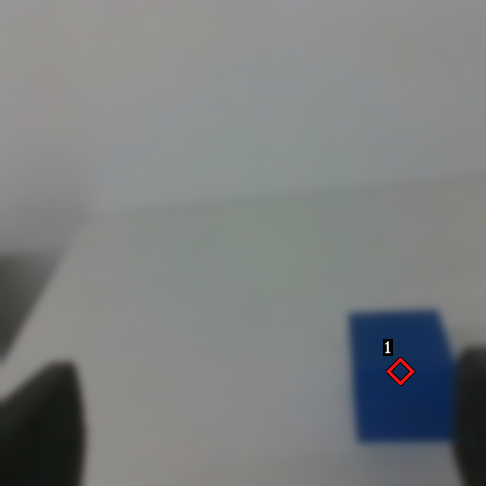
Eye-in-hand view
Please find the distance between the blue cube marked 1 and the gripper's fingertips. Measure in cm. 20.0
